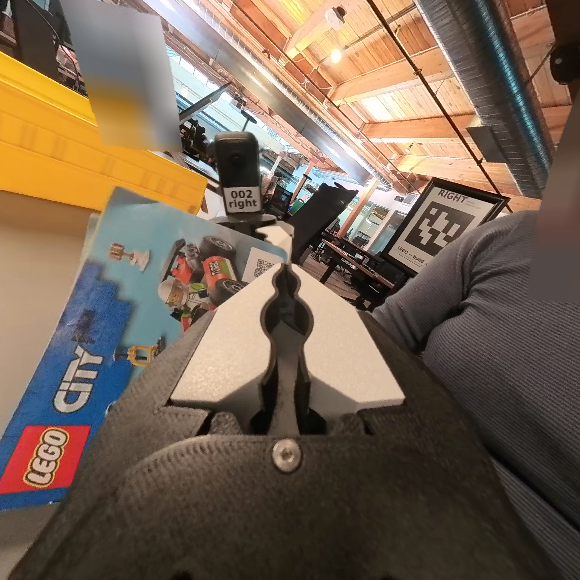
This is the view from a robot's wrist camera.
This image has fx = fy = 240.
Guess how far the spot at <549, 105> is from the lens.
286.8 centimetres
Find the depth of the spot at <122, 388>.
11.0 centimetres
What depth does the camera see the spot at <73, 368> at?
10.4 centimetres
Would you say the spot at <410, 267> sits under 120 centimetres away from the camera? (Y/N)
Y
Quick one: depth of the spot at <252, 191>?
27.6 centimetres
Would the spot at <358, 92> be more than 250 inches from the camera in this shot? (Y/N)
N
